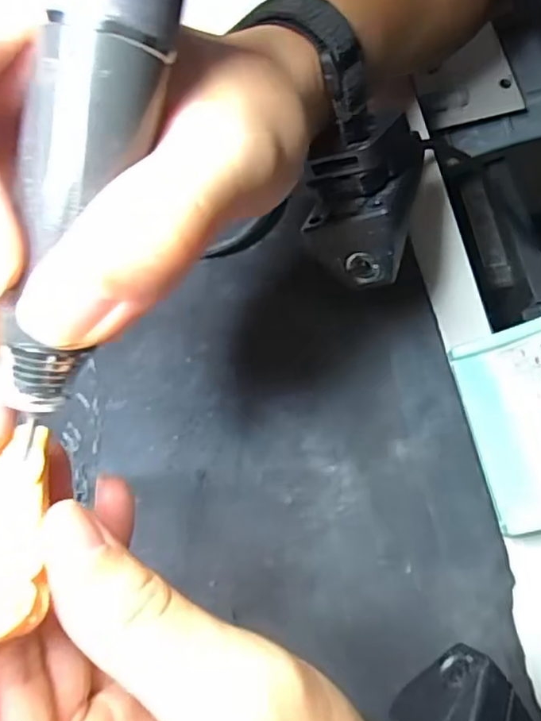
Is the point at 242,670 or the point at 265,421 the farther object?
the point at 265,421

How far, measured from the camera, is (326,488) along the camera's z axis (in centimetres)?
25.9

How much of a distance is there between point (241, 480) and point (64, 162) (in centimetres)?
17.0

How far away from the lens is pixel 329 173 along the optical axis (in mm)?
203

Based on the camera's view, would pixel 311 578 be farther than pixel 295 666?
Yes

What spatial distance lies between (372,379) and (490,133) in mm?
236

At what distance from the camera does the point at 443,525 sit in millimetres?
253

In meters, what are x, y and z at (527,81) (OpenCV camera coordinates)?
(0.177, -0.192, 0.388)

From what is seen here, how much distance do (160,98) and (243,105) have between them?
0.020 meters

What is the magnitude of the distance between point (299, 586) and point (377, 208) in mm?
144

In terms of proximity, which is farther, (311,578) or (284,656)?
(311,578)

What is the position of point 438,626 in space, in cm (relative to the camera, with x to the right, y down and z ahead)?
(6.4, 9.5, 24.6)

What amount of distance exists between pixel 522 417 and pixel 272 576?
0.380ft

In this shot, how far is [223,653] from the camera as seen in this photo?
147 mm

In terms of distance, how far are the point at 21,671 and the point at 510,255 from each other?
1.161 feet

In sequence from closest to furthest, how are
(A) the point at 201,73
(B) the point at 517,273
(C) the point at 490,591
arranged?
(A) the point at 201,73, (C) the point at 490,591, (B) the point at 517,273

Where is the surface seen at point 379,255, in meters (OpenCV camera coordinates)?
(0.038, -0.037, 0.204)

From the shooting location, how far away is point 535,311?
375 mm

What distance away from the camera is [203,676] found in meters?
0.145

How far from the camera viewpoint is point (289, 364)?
0.875 ft

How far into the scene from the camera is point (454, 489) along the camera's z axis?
0.255m

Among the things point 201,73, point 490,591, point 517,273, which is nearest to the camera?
point 201,73

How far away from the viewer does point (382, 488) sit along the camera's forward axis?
0.258 meters
